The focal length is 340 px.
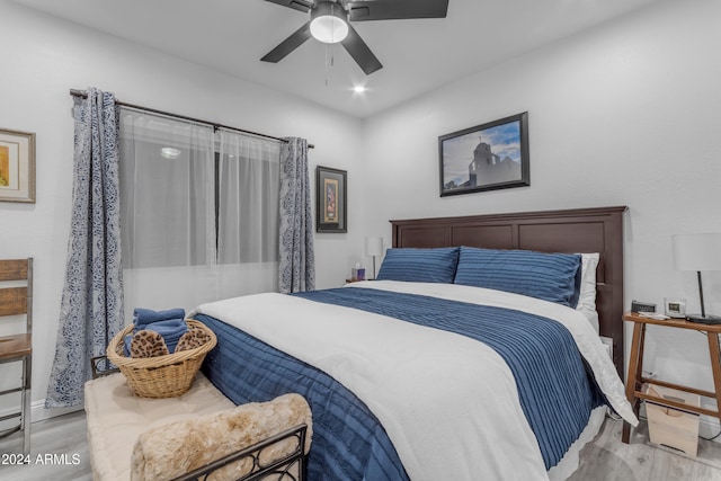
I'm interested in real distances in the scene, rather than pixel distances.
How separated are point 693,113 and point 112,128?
12.6 feet

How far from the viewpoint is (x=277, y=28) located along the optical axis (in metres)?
2.52

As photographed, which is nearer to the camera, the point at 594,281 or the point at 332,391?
the point at 332,391

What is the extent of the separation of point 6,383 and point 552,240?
12.8 feet

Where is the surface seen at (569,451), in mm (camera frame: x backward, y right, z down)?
(-1373, 848, 855)

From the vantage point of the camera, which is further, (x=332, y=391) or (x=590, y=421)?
(x=590, y=421)

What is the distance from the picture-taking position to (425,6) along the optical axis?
1.84 meters

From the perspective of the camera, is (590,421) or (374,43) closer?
(590,421)

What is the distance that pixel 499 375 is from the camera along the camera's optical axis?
1093mm

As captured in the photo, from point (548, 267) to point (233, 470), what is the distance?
209cm

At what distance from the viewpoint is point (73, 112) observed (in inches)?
94.5

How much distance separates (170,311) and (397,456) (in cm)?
138

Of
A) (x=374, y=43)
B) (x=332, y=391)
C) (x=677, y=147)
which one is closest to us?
(x=332, y=391)

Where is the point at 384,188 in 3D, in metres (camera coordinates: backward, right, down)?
(-4.05, 0.29, -0.62)

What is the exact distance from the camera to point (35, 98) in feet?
7.50

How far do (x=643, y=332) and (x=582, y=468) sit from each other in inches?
34.4

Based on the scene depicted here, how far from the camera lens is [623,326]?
229 cm

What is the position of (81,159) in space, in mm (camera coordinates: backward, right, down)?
(-2326, -1917, -558)

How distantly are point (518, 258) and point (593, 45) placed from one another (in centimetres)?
168

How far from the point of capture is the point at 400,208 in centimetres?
388

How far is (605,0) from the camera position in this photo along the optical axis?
2.22 metres

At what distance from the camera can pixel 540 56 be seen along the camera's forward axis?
277 centimetres

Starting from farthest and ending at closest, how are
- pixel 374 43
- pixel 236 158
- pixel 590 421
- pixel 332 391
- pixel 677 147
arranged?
1. pixel 236 158
2. pixel 374 43
3. pixel 677 147
4. pixel 590 421
5. pixel 332 391
